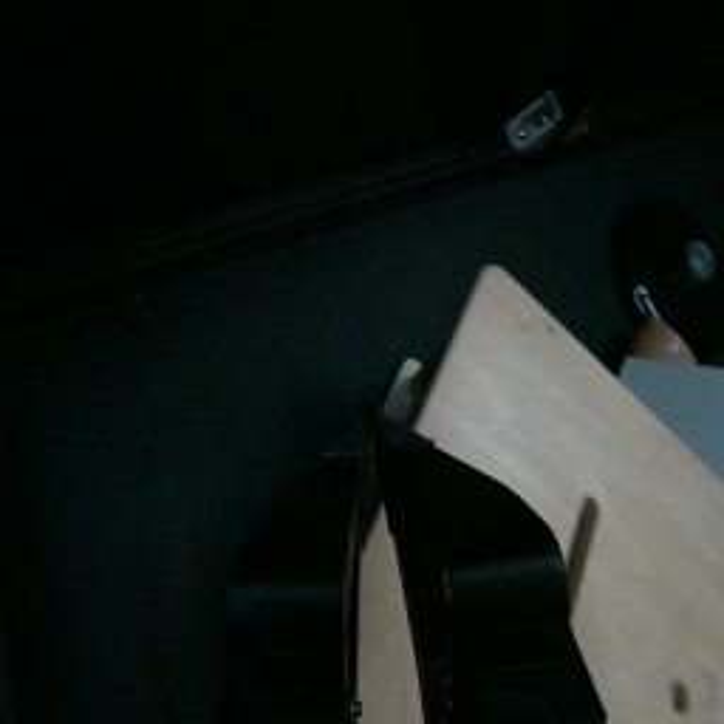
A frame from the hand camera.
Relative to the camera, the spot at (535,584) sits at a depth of 3 inches.
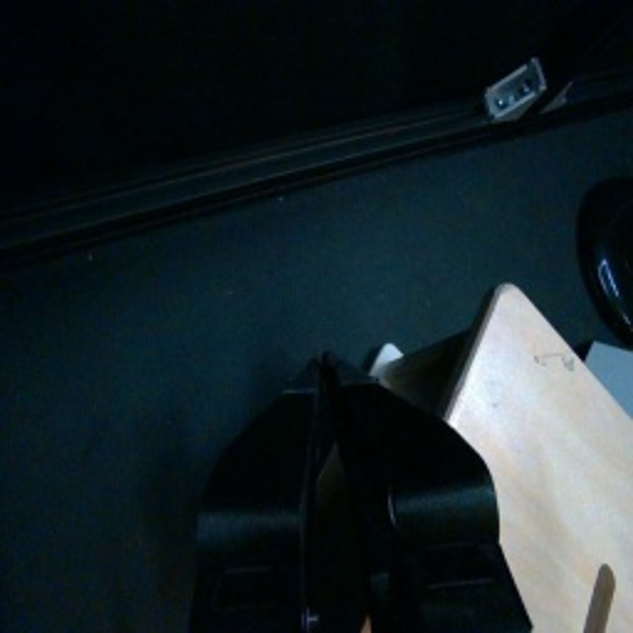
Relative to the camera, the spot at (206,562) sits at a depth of 3 inches.
